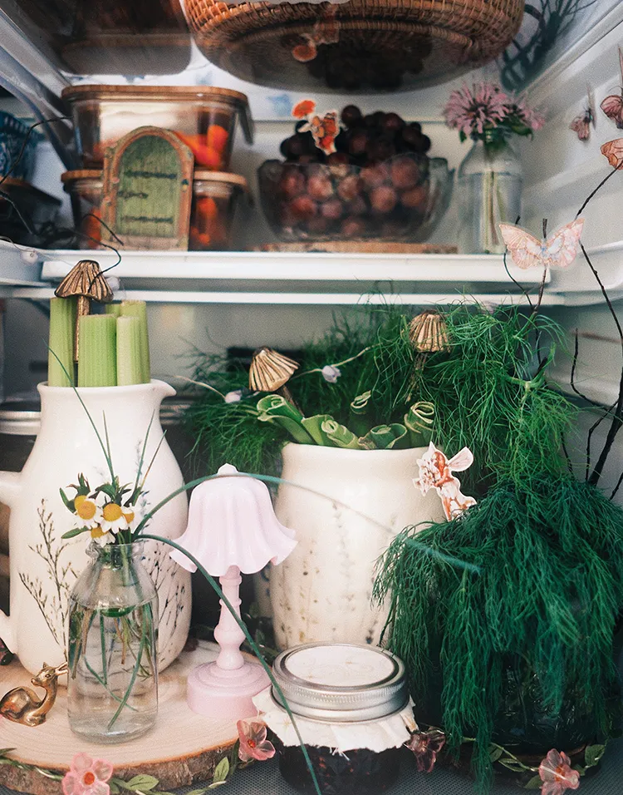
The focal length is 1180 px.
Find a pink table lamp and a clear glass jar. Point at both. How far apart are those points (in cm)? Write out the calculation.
Pink table lamp: at (228, 554), depth ≈ 74.7 cm
Clear glass jar: at (112, 646), depth ≈ 72.5 cm
Gap across the image ≈ 8.8 cm
Depth gap = 74.7 - 72.5 = 2.2 cm
Total distance = √(gap across the image² + depth gap²) = √(8.8² + 2.2²) = 9.1 cm
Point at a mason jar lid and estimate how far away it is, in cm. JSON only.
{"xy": [340, 681], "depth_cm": 70.4}
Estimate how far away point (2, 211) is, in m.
0.88
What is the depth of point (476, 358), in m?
0.79
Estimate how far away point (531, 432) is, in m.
0.77
